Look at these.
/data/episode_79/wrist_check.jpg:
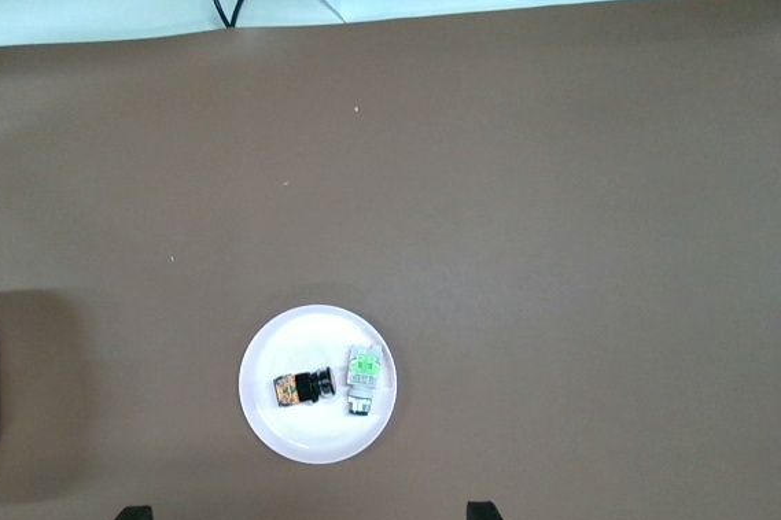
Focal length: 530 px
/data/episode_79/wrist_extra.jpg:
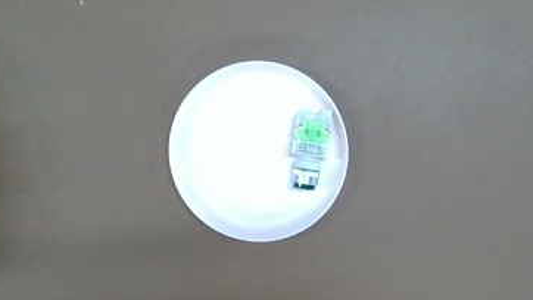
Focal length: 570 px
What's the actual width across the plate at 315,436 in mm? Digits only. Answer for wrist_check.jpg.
183
